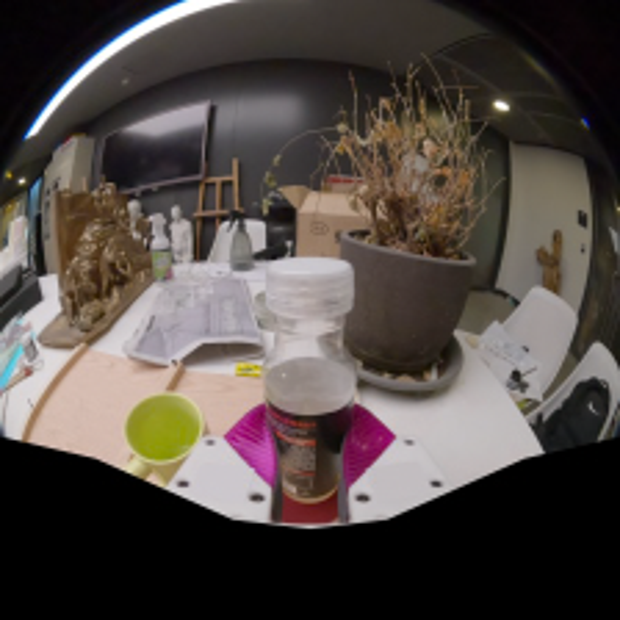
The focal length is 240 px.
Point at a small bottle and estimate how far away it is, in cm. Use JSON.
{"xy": [311, 377], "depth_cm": 9.6}
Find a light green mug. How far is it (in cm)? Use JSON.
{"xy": [161, 430], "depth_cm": 18.3}
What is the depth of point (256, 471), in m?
0.075
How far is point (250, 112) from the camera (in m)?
1.694
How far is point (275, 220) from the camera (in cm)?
205.9
